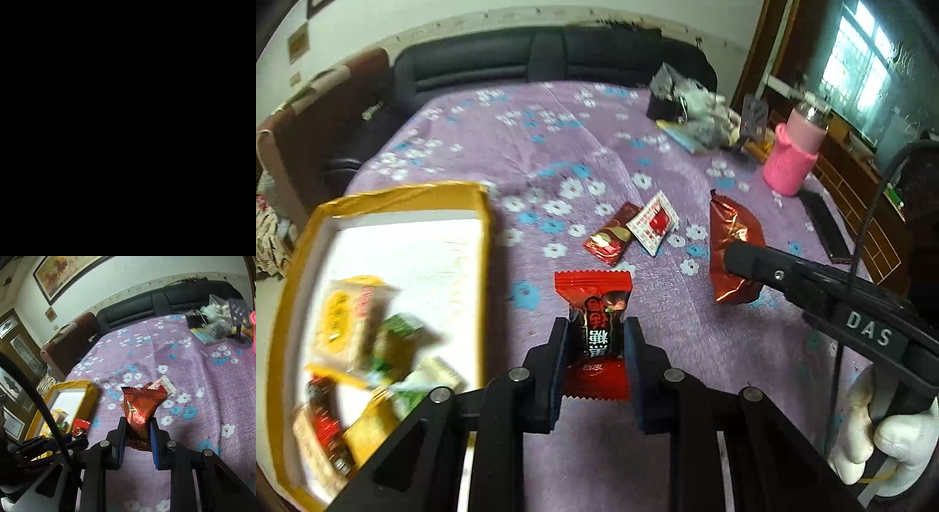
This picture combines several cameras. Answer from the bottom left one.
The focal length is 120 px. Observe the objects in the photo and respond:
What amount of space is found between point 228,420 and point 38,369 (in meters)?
3.44

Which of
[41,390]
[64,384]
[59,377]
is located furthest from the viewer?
[41,390]

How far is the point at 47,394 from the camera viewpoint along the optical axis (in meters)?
0.38

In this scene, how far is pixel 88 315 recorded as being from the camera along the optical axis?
1.52 m

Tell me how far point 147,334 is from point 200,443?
409 millimetres

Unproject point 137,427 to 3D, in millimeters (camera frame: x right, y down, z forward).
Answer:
(8, 40, 105)

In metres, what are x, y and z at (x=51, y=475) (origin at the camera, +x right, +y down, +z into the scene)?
(-0.047, 0.052, 0.045)

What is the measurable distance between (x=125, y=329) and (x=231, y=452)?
0.63 meters

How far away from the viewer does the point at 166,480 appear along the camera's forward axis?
12.2 centimetres

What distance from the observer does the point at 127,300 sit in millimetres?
1205

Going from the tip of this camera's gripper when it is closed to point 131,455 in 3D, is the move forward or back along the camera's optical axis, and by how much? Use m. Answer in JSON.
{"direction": "forward", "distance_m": 0.045}

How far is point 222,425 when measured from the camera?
13.3 centimetres

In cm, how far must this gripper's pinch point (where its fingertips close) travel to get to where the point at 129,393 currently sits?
3.4

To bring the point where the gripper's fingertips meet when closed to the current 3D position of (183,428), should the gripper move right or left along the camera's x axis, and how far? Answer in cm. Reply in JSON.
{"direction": "right", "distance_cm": 7.3}

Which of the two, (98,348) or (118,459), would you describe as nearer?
(118,459)

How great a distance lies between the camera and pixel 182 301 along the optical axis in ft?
3.04

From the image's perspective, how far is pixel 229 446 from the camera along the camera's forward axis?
10.7cm

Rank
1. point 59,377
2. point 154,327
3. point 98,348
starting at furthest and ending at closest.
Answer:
point 59,377
point 98,348
point 154,327

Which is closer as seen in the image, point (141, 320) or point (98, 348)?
point (98, 348)

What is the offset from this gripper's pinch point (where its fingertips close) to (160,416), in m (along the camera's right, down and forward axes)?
(0.043, 0.014, 0.069)

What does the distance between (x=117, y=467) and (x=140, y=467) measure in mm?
119

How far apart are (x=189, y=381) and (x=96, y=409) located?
0.22 meters

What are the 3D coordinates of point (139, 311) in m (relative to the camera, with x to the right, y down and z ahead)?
(0.116, -0.814, 1.172)

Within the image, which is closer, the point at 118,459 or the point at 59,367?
the point at 118,459

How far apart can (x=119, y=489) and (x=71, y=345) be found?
4.879 feet

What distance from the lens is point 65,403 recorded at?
0.36 m

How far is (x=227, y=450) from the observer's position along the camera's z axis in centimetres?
10.5
